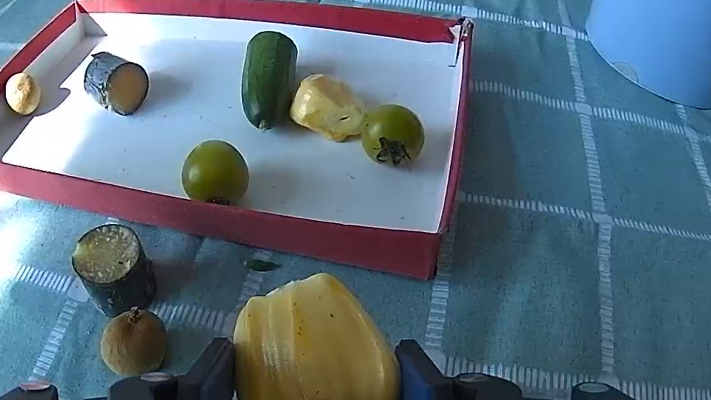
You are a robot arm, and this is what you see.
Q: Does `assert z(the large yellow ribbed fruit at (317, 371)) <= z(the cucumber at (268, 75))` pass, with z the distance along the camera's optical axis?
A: yes
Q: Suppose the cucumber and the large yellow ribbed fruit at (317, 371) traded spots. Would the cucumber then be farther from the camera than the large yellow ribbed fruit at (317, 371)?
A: no
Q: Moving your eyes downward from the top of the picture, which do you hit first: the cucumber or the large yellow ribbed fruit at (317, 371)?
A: the cucumber
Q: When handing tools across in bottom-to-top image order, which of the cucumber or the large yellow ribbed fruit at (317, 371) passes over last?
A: the cucumber
